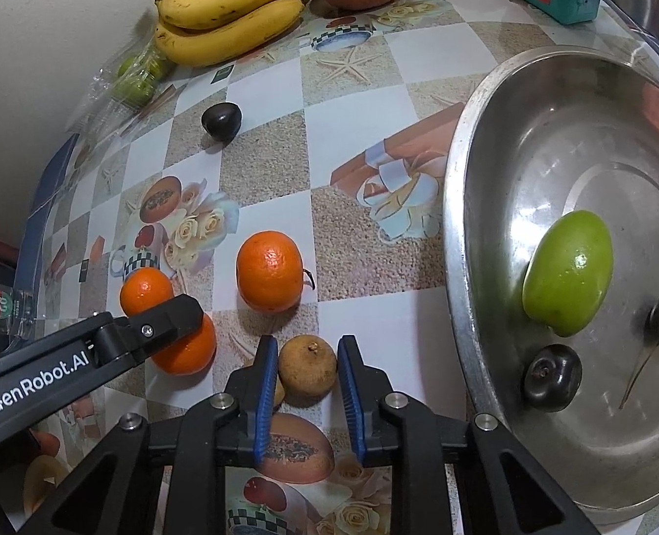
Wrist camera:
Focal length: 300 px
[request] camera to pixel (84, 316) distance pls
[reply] Pixel (84, 316) sits about 224 mm away.
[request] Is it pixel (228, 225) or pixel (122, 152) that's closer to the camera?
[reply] Should be pixel (228, 225).
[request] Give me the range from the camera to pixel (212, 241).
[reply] The camera is 179 mm from pixel (212, 241).
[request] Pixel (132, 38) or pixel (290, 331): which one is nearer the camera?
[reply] Looks like pixel (290, 331).
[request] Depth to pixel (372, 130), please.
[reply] I'd estimate 157 mm.
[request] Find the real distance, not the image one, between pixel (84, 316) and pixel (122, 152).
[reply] 183 mm
